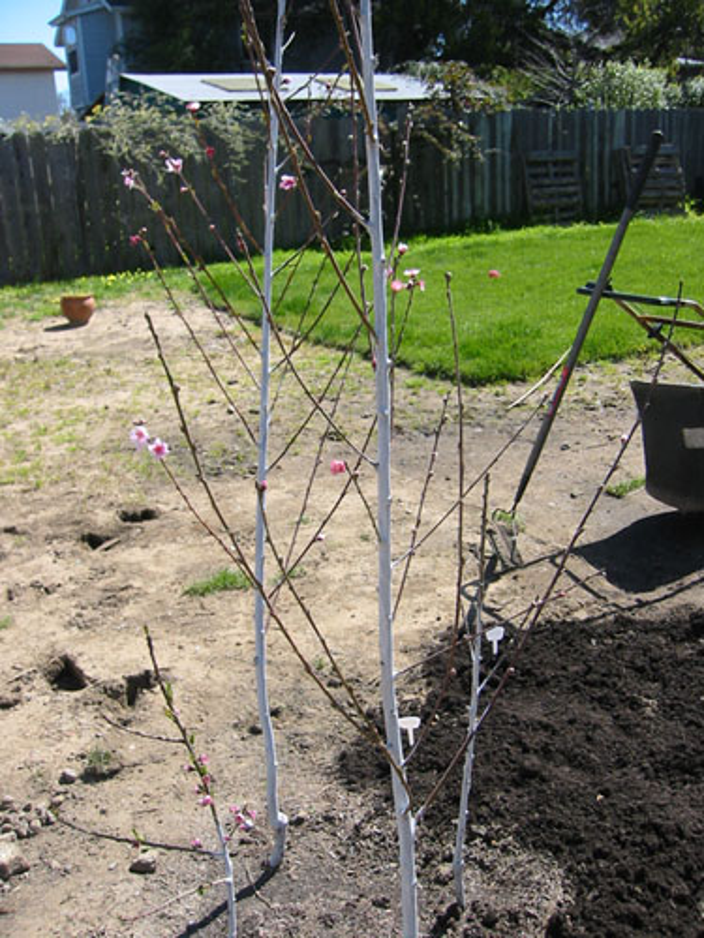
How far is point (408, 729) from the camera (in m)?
2.014
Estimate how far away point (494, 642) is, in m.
2.273
